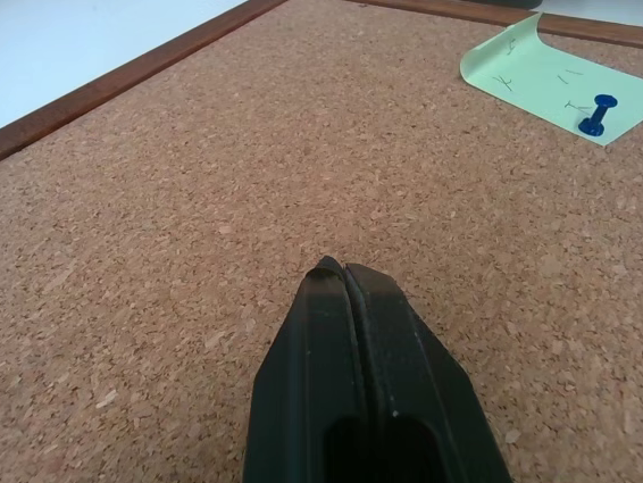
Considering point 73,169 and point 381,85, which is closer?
point 73,169

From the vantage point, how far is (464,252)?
0.12 m

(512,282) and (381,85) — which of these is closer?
(512,282)

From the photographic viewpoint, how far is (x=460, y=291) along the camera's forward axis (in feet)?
0.36

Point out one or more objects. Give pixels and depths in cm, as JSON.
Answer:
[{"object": "blue pushpin", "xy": [596, 116], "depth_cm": 14.9}]

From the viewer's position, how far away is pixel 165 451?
86 millimetres

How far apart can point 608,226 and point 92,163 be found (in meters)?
0.16

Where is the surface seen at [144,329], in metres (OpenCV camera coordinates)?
(-0.042, 0.021, 0.105)

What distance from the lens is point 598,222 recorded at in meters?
0.12

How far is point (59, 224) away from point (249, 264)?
0.208 feet

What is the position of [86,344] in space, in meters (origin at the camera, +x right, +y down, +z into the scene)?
(-0.055, 0.024, 0.103)

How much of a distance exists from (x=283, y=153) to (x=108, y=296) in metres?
0.07

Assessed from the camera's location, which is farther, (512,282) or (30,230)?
(30,230)

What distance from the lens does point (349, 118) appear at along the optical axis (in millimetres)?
164

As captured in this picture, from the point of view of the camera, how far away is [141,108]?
17.9 cm

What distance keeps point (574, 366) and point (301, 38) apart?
188mm

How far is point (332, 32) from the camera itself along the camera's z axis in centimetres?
22.2

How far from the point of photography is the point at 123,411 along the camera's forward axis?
9.2 cm
